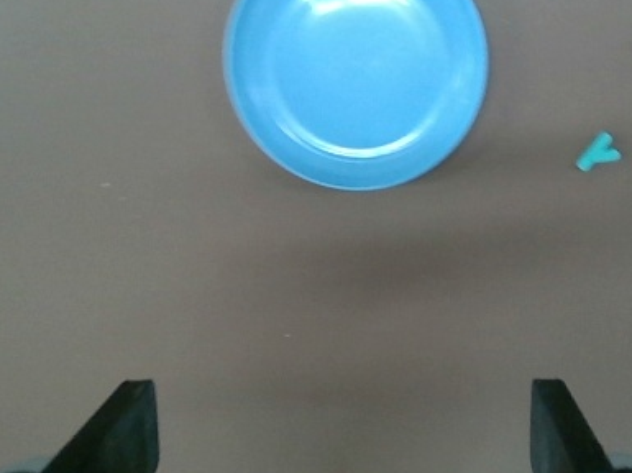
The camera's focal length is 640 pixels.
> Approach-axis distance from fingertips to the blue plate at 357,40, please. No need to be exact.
~14 inches.
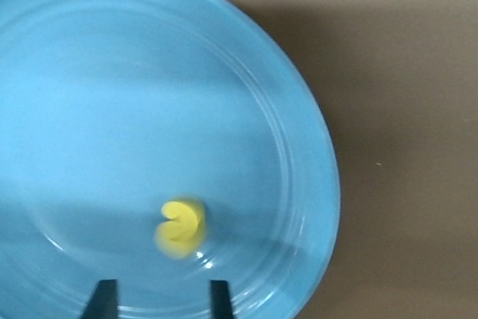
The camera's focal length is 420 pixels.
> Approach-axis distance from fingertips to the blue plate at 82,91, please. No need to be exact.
~1 inch.
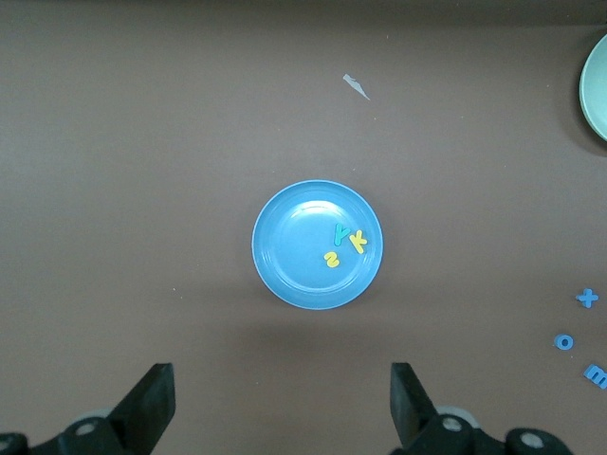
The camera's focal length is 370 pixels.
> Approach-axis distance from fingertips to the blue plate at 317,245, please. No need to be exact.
~16 inches.
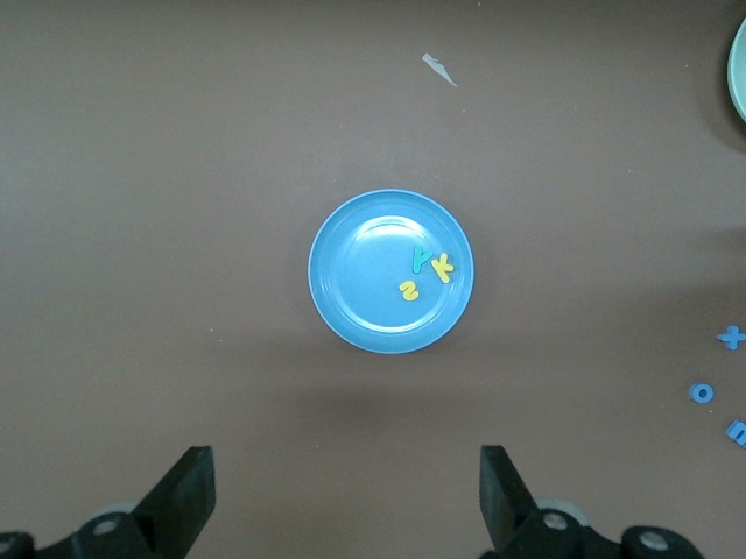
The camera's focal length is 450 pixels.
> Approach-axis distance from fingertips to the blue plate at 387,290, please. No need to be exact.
~16 inches.
